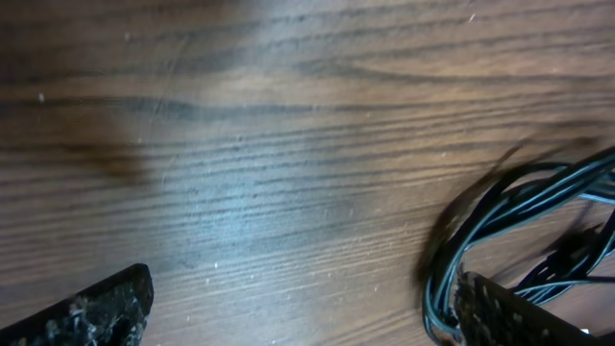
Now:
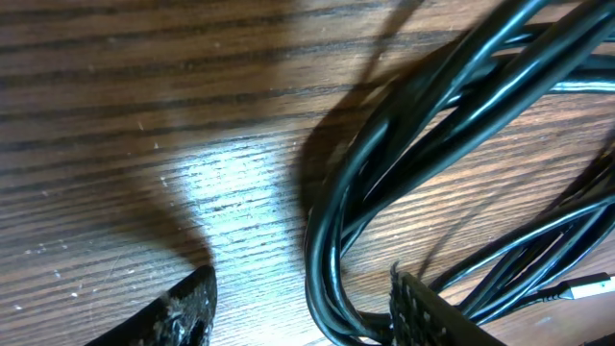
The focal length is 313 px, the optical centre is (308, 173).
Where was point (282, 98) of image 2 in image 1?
[394, 173]
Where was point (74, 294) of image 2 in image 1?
[250, 276]
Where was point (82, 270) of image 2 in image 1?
[262, 261]
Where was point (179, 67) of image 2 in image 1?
[354, 159]
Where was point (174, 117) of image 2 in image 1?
[342, 181]
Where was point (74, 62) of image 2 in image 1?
[312, 157]
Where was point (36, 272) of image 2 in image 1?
[241, 261]
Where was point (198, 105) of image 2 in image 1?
[355, 175]
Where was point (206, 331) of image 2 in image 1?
on the gripper
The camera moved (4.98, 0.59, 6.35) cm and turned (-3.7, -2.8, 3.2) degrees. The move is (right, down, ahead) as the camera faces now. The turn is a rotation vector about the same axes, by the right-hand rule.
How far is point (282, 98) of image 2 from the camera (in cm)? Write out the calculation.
Same point in image 1: (394, 173)
Lens distortion: small
Without the rotation = (394, 173) rotated by (3.7, 2.8, -3.2) degrees = (410, 147)
Shift in x = 410 − 282 = 128 px
Pixels from centre = 410 − 308 = 102 px
Depth = (focal length × move right − pixels from centre × move ahead) ÷ shift = (313 × 4.98 − 102 × 6.35) ÷ 128 = (1558.74 − 647.7) ÷ 128 = 911.04 ÷ 128 = 7.1 cm
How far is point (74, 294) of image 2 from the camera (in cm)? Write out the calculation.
Same point in image 1: (250, 276)
Lens distortion: small
Without the rotation = (250, 276) rotated by (3.7, 2.8, -3.2) degrees = (272, 256)
Shift in x = 272 − 74 = 198 px
Pixels from centre = 272 − 308 = -36 px
Depth = (focal length × move right − pixels from centre × move ahead) ÷ shift = (313 × 4.98 − (-36) × 6.35) ÷ 198 = (1558.74 − (-228.6)) ÷ 198 = 1787.34 ÷ 198 = 9.0 cm
